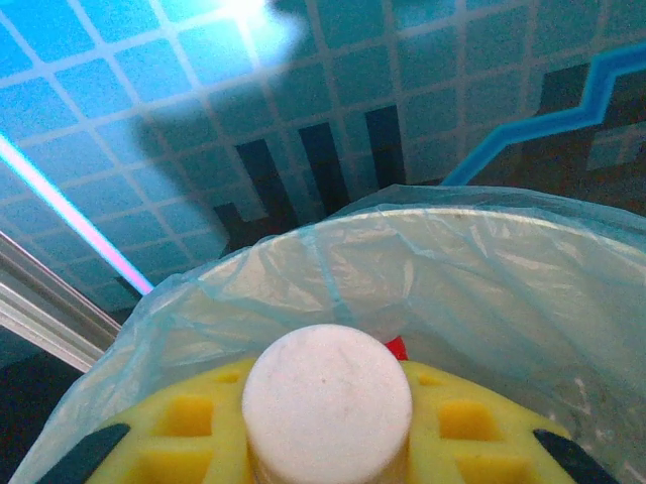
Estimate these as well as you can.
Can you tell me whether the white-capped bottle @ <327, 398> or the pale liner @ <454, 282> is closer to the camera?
The white-capped bottle.
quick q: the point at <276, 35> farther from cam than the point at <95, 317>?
No.
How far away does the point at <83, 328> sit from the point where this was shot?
Approx. 36 centimeters.
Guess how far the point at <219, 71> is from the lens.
Approx. 22 centimeters.
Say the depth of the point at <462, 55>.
Approx. 22 centimeters.
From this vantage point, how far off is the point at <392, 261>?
Approx. 17 centimeters.
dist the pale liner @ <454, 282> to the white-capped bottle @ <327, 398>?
Approx. 11 centimeters.
